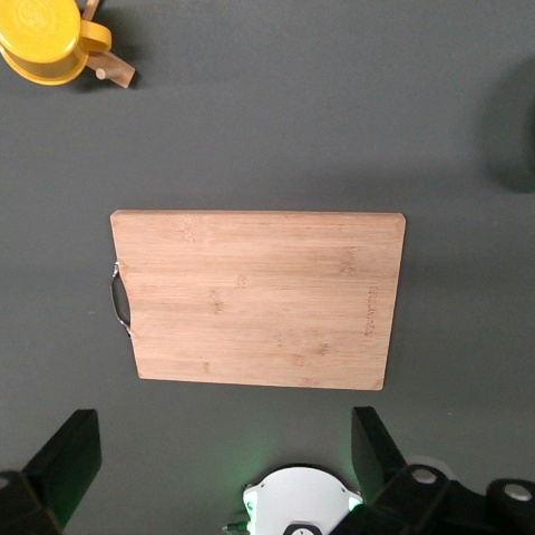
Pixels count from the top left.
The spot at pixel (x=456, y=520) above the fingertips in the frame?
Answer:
No.
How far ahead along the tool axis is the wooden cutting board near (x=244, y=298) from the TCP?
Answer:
Around 36.1 cm.
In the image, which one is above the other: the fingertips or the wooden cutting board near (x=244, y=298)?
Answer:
The wooden cutting board near (x=244, y=298).
